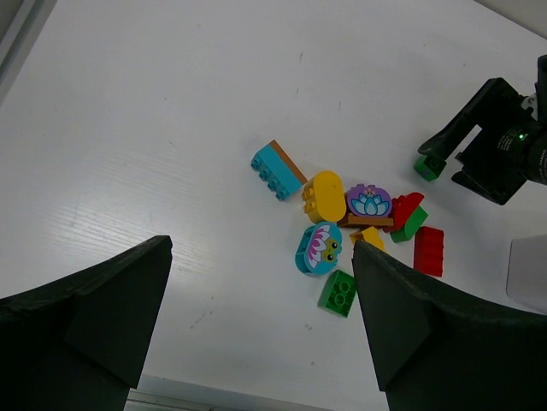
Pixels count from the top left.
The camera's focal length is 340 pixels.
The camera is 38 cm above the tabletop.
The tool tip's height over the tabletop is 24 cm.
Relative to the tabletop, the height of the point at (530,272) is 4 cm.
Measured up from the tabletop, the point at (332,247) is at 3 cm.
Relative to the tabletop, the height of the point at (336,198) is 3 cm.
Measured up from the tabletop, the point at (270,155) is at 3 cm.
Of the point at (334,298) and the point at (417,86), the point at (334,298) is higher.
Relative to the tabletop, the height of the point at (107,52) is 0 cm.
